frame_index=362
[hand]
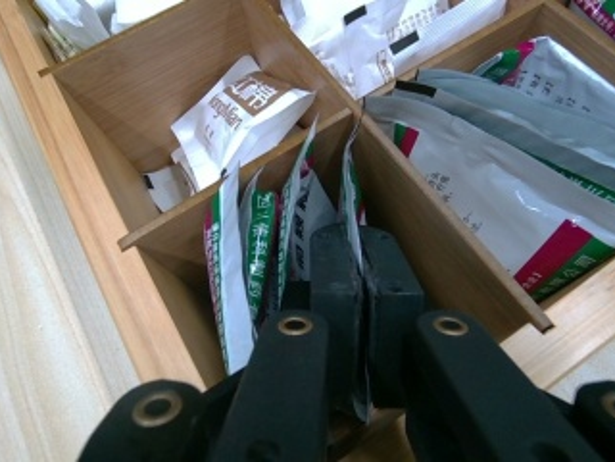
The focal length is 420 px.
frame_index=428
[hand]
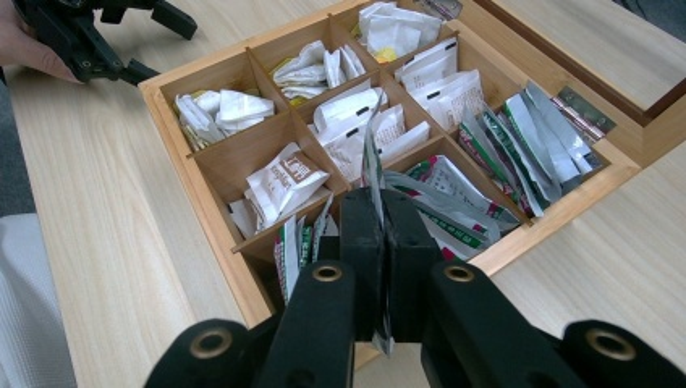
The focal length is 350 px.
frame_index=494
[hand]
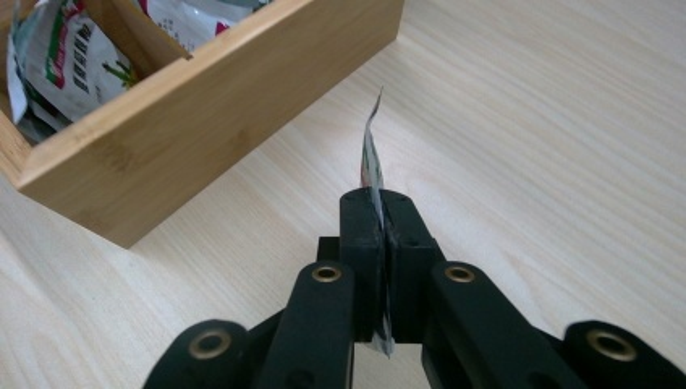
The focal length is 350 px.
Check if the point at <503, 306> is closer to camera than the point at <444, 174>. yes
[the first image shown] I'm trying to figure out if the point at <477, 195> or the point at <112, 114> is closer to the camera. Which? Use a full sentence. From the camera's viewpoint, the closer of the point at <477, 195> and the point at <112, 114> is the point at <477, 195>.
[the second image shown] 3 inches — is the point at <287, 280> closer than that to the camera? no
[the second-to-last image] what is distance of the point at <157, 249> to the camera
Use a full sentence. The point at <157, 249> is at a depth of 10.3 inches.
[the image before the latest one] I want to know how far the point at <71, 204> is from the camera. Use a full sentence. The image puts the point at <71, 204> at a depth of 11.0 inches.
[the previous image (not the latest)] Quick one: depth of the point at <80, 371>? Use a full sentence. The point at <80, 371> has a depth from the camera of 8.8 inches.
